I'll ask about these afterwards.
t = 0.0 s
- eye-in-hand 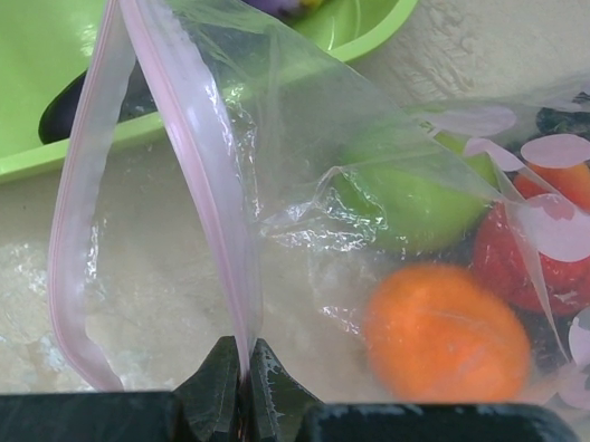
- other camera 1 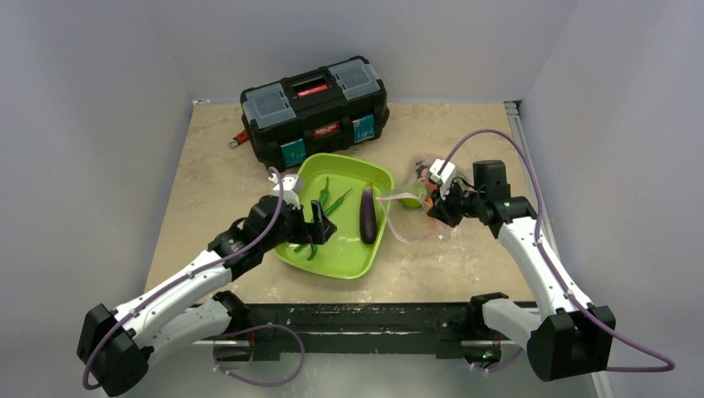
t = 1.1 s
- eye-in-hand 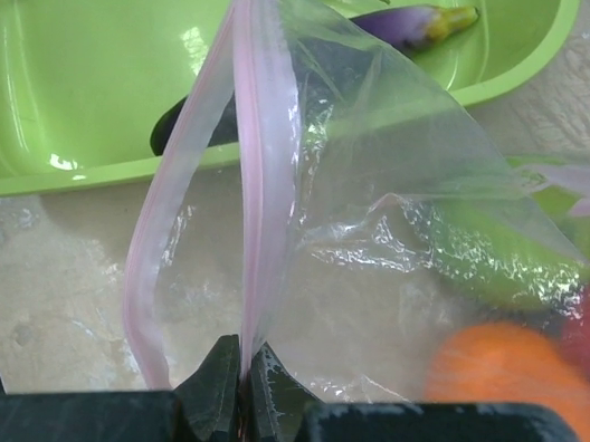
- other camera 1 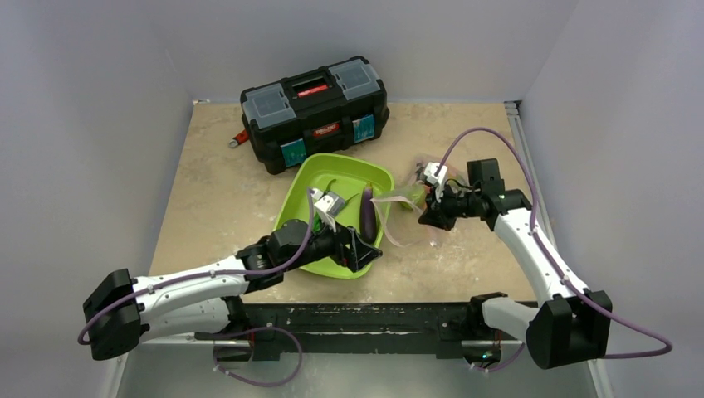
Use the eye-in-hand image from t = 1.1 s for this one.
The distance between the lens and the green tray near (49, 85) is three hundred eighteen millimetres.
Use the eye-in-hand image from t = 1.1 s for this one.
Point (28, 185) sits two hundred twenty-three millimetres from the camera.
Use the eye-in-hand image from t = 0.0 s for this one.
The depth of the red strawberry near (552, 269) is two hundred thirty-six millimetres.
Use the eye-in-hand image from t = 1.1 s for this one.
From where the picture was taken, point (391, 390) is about two hundred seventy-six millimetres away.
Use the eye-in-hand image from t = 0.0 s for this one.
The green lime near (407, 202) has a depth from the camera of two hundred sixty-three millimetres.
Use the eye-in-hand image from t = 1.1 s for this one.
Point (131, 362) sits two hundred eighty-five millimetres from the camera.
